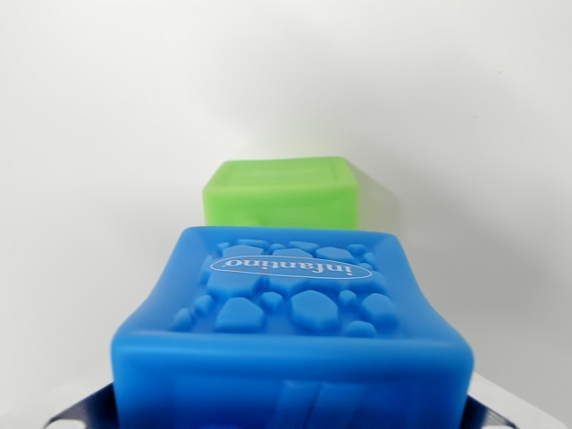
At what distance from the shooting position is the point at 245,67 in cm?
19.7

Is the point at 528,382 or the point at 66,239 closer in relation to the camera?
the point at 66,239

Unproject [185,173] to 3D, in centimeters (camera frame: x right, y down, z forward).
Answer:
(-5.0, -2.0, 21.0)

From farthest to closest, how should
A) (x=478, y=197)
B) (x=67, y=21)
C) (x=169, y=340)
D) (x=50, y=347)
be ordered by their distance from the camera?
(x=50, y=347), (x=478, y=197), (x=67, y=21), (x=169, y=340)

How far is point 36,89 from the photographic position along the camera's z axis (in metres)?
0.199

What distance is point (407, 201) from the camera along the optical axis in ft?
0.699

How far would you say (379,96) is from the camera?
0.200m

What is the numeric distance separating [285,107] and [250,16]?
0.131ft

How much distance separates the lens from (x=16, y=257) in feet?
0.723

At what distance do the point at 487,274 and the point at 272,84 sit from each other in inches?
5.42

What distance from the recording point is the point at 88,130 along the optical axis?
20.4 centimetres

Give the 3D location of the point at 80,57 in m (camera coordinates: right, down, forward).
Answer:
(-0.091, -0.068, 0.196)

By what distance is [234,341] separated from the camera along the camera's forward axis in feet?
0.234

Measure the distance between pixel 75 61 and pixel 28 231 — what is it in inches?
3.29

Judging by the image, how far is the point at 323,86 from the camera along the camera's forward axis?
199 mm

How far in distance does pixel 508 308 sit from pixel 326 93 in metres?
0.139

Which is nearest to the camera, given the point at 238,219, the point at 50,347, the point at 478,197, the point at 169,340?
the point at 169,340

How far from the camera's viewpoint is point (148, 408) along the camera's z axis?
0.075m

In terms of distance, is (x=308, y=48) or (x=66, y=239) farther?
(x=66, y=239)

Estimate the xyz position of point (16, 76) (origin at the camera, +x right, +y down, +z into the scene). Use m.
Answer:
(-0.120, -0.061, 0.198)

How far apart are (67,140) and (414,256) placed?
0.170 metres

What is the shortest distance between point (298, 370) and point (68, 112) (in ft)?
0.589

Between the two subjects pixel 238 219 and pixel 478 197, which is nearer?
pixel 238 219
